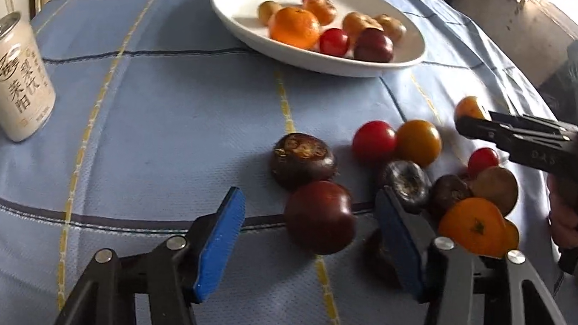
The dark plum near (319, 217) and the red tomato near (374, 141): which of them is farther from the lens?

The red tomato.

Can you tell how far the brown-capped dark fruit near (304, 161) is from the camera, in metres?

0.153 m.

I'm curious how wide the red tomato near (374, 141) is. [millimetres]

30 mm.

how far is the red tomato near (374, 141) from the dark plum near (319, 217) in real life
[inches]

2.9 in.

